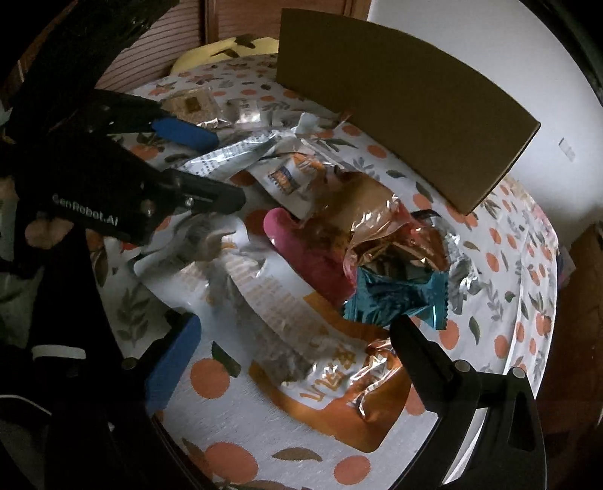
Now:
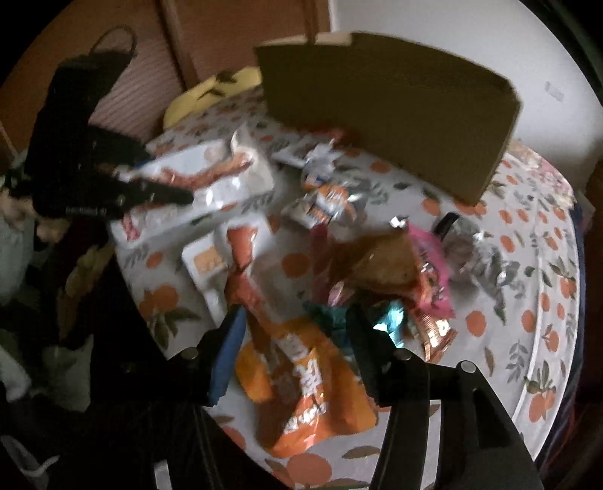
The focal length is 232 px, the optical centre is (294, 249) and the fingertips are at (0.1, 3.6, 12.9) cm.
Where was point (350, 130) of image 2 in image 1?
[355, 108]
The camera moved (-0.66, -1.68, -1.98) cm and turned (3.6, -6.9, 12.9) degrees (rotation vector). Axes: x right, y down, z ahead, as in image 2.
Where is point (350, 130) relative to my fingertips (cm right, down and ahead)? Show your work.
Same point in image 1: (355, 108)
Lens distortion: too large to triangulate
Depth by eye ≈ 23.4 cm
Right of the camera ≈ 6.3 cm
Down from the camera ≈ -13.6 cm
From the fingertips = (right, down, depth) − fingertips = (6.3, -13.6, 23.4) − (0.1, 3.6, 12.9) = (6.2, -17.2, 10.5) cm
Would closing now pinch that exact spot? no
